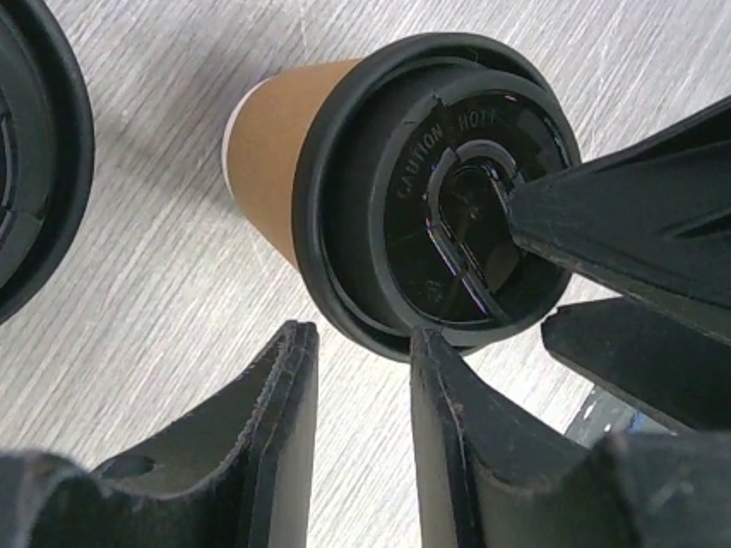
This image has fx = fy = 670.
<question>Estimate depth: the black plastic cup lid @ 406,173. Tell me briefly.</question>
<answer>About 15.8 cm.</answer>
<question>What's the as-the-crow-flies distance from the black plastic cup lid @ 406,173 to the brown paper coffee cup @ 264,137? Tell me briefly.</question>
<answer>Best guess: 5.4 cm.</answer>
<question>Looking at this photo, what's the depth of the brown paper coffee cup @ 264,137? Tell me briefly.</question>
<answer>Estimated at 19.3 cm.</answer>
